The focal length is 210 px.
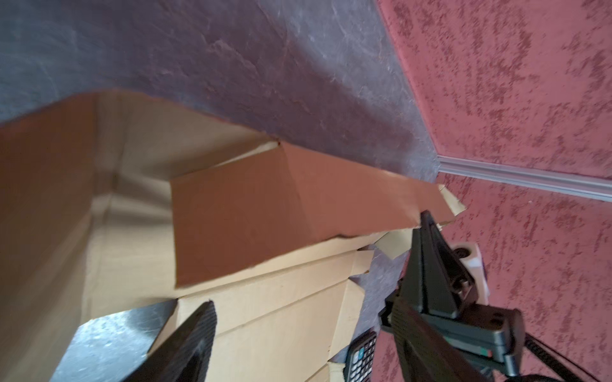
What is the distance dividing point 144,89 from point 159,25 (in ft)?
0.122

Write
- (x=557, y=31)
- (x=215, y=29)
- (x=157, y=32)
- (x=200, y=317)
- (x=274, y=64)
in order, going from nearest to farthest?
(x=200, y=317)
(x=157, y=32)
(x=215, y=29)
(x=274, y=64)
(x=557, y=31)

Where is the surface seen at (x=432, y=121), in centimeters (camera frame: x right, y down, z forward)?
(29.3, -14.6, 49.0)

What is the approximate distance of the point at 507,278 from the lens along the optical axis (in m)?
0.507

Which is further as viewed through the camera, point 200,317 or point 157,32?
point 157,32

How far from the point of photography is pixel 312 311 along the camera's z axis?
0.317 metres

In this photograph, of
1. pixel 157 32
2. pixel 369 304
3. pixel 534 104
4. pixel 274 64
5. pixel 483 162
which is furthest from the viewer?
pixel 483 162

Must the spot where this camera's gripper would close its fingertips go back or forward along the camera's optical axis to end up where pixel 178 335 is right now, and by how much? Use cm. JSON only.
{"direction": "back", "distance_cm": 2.2}

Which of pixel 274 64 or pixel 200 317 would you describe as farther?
pixel 274 64

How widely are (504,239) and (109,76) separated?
748 mm

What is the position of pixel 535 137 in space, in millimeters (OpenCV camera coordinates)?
(435, -90, 402)

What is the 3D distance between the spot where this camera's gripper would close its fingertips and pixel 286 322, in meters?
0.216

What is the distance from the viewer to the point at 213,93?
16.0 cm

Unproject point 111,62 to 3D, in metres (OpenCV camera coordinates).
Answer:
(-0.108, -0.067, 0.120)

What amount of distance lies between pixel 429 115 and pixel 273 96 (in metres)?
0.419

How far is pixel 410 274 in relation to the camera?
0.191m

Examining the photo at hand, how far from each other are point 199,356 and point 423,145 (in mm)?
523

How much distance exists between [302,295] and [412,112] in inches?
13.91

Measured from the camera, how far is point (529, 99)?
328 mm

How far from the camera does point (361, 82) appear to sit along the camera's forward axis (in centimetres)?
27.9

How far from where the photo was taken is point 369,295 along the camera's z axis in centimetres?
46.9

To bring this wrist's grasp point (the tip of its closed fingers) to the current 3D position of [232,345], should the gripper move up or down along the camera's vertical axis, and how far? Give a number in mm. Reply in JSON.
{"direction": "down", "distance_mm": 104}

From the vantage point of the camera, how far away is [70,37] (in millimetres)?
108

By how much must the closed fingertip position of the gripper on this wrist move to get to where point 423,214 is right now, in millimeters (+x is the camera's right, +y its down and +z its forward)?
(109, -29, 101)

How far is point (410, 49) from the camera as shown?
334 mm

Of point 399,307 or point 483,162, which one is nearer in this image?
point 399,307

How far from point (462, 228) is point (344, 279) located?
0.428 m
